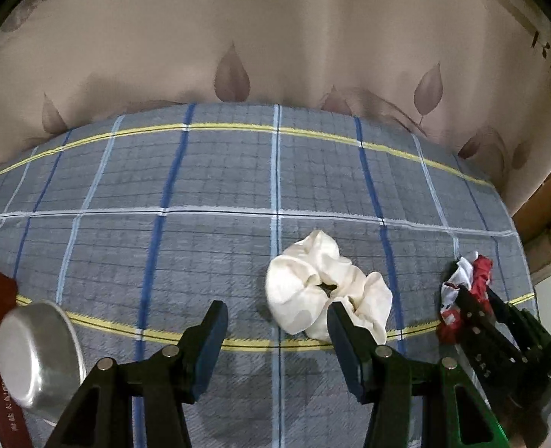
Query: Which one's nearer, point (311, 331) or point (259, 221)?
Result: point (311, 331)
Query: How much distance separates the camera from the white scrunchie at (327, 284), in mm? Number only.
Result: 153
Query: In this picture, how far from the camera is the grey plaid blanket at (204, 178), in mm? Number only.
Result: 215
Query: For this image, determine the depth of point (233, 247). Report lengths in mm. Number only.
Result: 184
